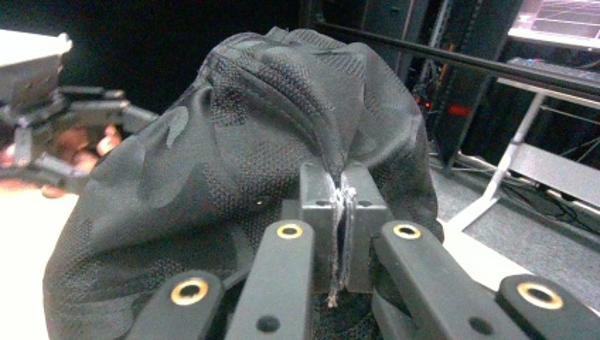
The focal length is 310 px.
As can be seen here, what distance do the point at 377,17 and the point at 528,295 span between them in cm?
150.2

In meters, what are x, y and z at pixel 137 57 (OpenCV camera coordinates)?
(-0.581, -0.404, 1.100)

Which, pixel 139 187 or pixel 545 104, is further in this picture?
pixel 545 104

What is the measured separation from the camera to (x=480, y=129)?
2.00 metres

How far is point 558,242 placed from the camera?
1.50 meters

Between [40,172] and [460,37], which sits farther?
[460,37]

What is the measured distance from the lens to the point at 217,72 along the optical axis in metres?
0.13

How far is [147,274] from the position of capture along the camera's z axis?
0.11 meters

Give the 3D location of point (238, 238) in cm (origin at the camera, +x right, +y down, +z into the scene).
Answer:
(-2.2, 2.5, 11.3)

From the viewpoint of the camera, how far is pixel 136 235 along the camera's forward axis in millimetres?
105

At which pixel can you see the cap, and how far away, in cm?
(234, 163), 10.8 cm

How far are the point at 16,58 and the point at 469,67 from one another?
3.749ft

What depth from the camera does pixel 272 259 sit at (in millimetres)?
63

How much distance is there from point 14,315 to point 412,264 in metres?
0.47

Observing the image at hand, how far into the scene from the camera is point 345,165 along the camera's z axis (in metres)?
0.12

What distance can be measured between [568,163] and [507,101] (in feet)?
1.90

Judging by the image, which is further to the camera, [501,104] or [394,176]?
[501,104]

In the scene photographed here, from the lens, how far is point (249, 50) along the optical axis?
0.419 feet
